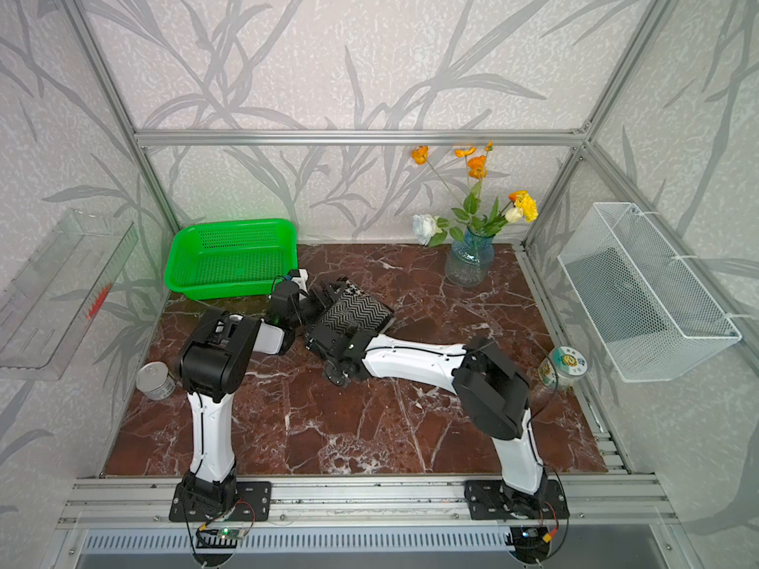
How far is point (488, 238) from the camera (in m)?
1.006
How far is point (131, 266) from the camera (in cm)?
99.9
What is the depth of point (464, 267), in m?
1.048
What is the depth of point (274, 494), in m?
0.776
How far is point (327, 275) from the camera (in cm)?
115.3
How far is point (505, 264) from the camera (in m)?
1.179
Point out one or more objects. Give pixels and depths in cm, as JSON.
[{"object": "white wire mesh basket", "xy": [606, 258], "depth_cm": 94.3}, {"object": "blue glass vase", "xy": [468, 260], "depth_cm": 103.2}, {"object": "small tin can", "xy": [149, 381], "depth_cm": 86.7}, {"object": "artificial flowers bouquet", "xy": [481, 215], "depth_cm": 97.9}]
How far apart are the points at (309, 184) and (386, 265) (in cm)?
35.3
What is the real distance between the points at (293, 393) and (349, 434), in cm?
16.9
